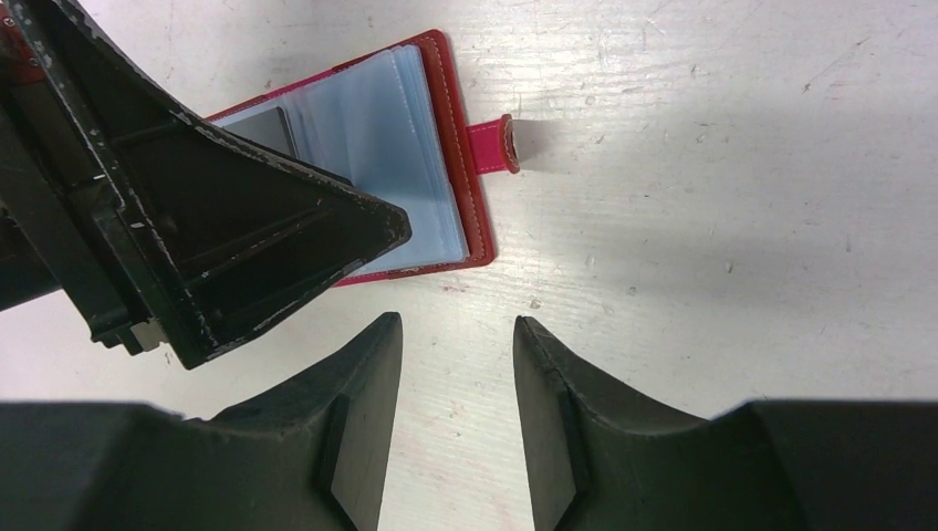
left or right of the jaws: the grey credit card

left

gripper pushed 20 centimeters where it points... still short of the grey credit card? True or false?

False.

